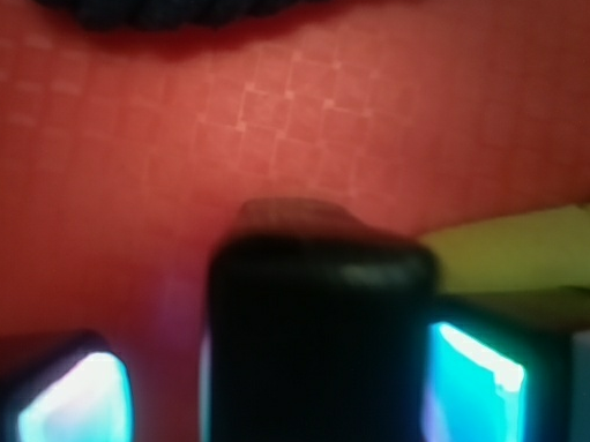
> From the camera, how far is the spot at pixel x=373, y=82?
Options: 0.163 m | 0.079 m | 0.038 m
0.079 m
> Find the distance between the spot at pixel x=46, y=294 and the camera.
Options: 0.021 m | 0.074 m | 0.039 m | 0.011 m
0.074 m
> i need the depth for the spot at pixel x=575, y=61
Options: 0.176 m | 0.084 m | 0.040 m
0.084 m
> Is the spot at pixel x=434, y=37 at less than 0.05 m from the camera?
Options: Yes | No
No
